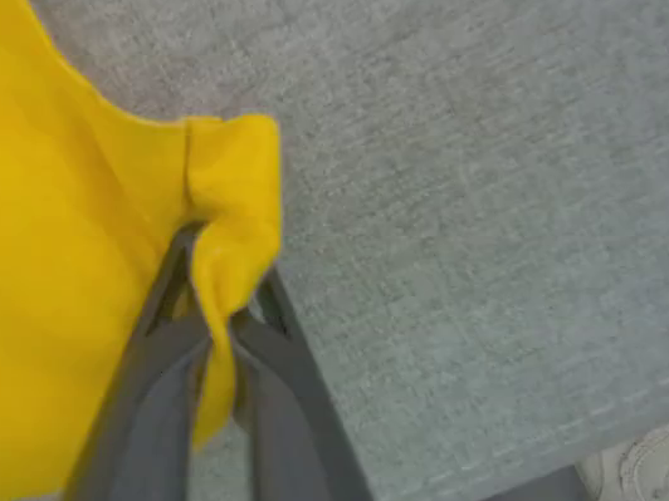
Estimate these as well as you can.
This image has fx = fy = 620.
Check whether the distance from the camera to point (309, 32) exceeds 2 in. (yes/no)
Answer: Yes.
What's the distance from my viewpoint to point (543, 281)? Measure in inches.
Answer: Roughly 4.4 in.
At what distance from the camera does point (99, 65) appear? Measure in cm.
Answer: Depth: 9.2 cm.
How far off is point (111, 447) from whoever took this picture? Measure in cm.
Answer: It's roughly 6.2 cm from the lens.
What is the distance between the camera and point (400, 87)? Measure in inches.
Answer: Roughly 3.8 in from the viewpoint.
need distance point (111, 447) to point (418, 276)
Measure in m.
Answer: Approximately 0.059 m.
